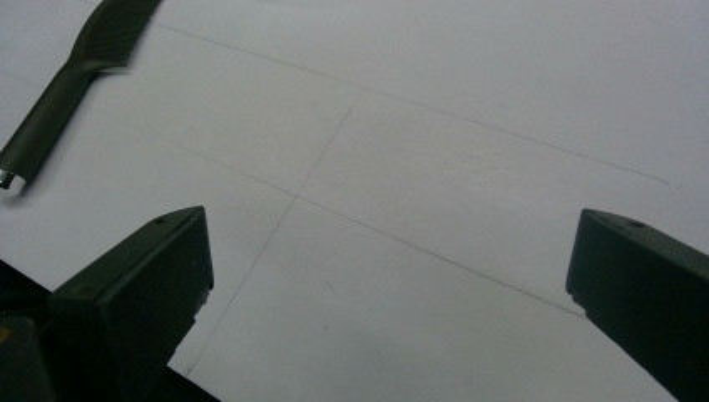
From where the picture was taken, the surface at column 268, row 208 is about 21.5 cm away.
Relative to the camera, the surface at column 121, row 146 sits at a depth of 24.5 cm.
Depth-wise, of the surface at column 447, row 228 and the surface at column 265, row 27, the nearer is the surface at column 447, row 228.
